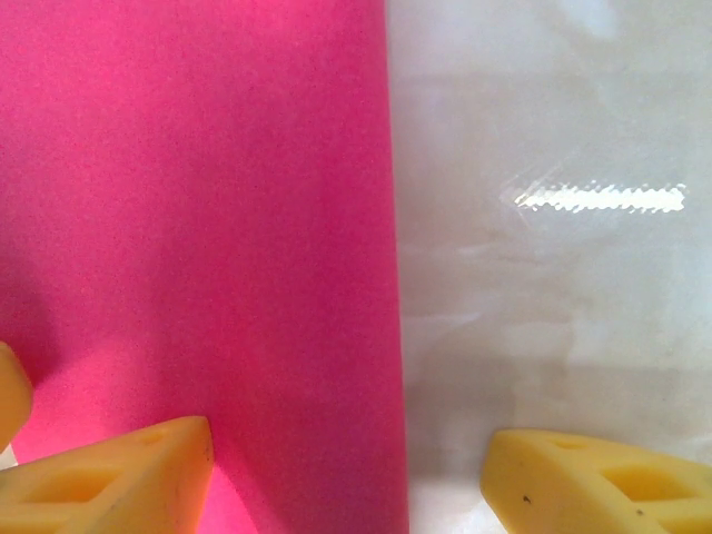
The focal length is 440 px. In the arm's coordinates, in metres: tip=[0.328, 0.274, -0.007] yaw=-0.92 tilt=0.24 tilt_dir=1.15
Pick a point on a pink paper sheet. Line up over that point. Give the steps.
Pink paper sheet: pixel (198, 244)
Going straight down, the gripper lands at: (359, 437)
Offset right in the picture: about -0.027 m
Offset up in the picture: about 0.042 m
Picture right, in the arm's axes = (cos(yaw), sin(yaw)) = (cos(-0.92), sin(-0.92)) = (0.606, -0.796)
Picture up, in the arm's axes = (-sin(yaw), cos(yaw)) = (0.796, 0.606)
Move = offset right * picture right + offset up * picture up = -0.027 * (0.606, -0.796) + 0.042 * (0.796, 0.606) = (0.017, 0.047) m
Target = tip + move = (0.328, 0.274) + (0.017, 0.047) = (0.345, 0.321) m
Length of the move = sqrt(0.017^2 + 0.047^2) = 0.050 m
Lined up to begin with (within 0.02 m)? 0.050 >= 0.02, so no
